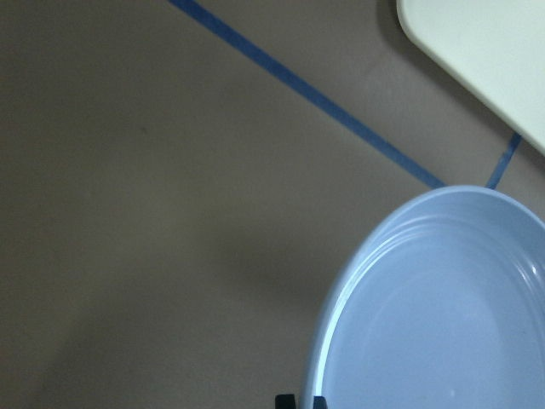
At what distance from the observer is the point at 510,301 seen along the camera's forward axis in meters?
0.22

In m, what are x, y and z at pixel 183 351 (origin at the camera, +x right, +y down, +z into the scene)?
(-0.061, 0.098, 0.268)

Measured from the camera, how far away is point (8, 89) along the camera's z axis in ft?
0.73

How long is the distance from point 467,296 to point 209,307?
160mm

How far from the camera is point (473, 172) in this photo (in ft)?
1.05

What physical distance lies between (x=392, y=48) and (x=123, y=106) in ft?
0.63

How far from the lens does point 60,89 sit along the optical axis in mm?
231

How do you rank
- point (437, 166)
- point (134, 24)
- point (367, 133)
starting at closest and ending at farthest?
point (134, 24)
point (367, 133)
point (437, 166)

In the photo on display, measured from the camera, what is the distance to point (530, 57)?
32.2 cm

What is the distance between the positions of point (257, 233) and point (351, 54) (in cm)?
14.3

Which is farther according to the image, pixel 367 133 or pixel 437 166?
pixel 437 166

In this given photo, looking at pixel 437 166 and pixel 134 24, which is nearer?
pixel 134 24

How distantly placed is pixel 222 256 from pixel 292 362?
9.7cm

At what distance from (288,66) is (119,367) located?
0.747 ft

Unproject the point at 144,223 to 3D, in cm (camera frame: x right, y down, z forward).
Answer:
(-8.2, 1.1, 25.2)

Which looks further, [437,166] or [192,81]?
[437,166]

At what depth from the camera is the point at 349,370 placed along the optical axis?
179 millimetres

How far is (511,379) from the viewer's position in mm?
215

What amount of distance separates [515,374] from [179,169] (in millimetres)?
229

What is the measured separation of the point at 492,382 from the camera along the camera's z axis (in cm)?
21.0

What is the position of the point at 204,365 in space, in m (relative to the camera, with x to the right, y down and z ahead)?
(-0.047, 0.110, 0.274)

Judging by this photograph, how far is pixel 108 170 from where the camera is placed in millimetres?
243

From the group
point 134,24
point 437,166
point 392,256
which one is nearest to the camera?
point 392,256
